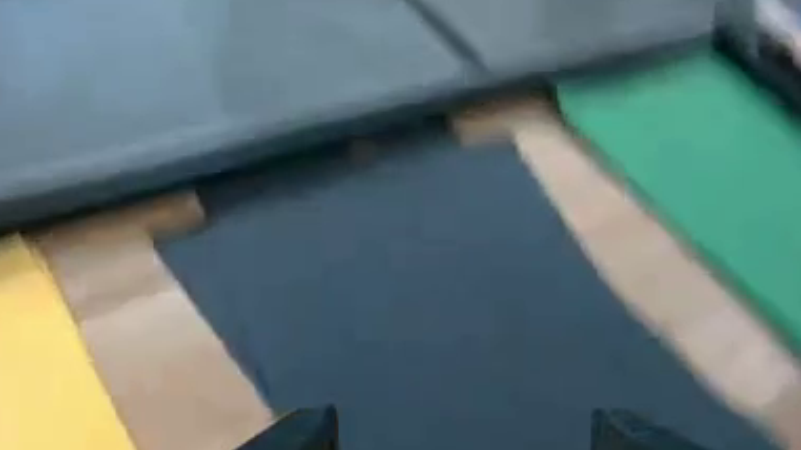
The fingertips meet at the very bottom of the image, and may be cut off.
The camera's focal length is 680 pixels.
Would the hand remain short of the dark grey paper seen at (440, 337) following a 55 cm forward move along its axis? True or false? False.
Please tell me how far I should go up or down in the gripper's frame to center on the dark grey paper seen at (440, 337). 8.4 cm down.
